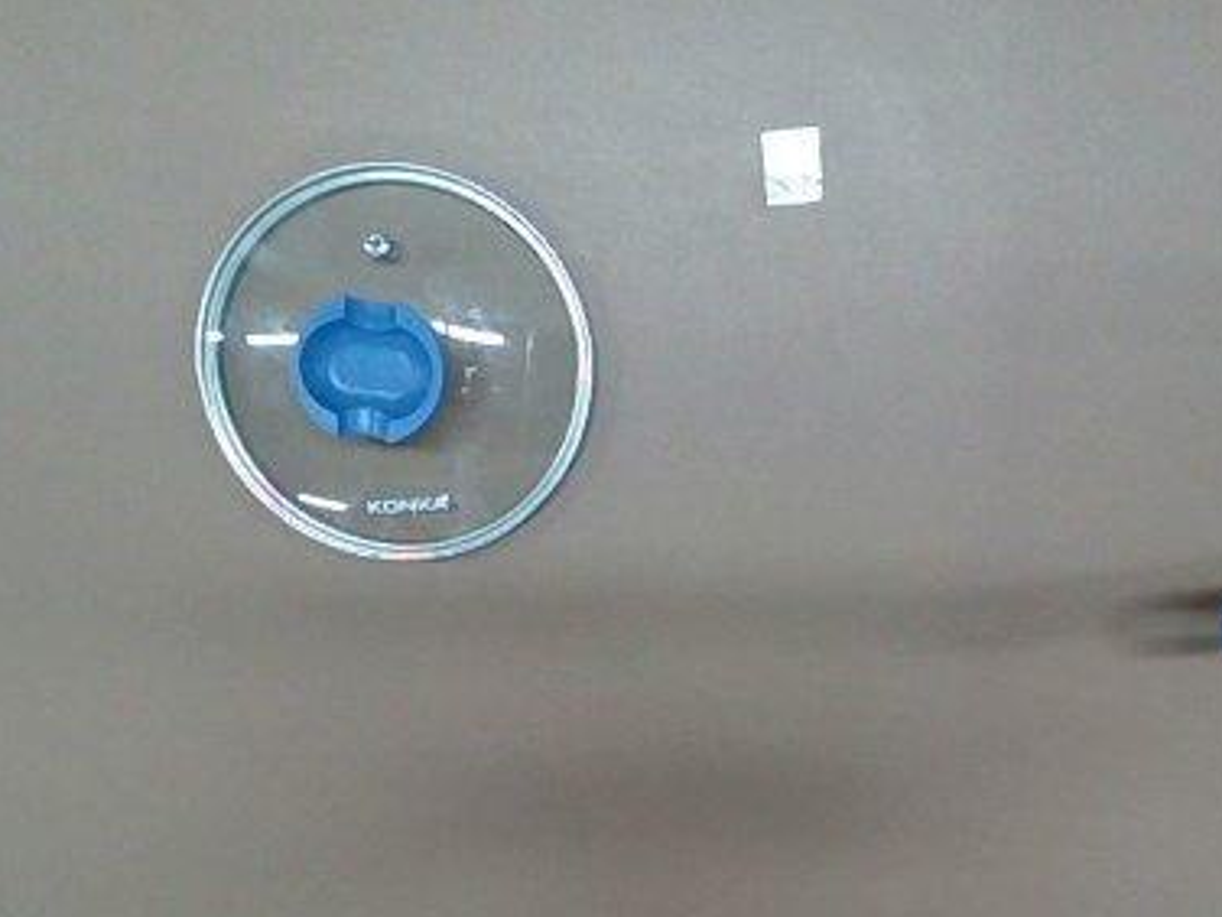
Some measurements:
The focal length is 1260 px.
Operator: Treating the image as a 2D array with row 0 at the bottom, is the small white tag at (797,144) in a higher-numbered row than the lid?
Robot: yes
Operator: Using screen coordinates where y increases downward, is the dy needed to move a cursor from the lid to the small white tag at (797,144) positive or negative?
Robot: negative
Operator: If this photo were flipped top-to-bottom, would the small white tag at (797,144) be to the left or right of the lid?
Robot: right
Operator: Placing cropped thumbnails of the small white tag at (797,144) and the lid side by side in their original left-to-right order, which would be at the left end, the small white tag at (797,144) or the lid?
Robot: the lid
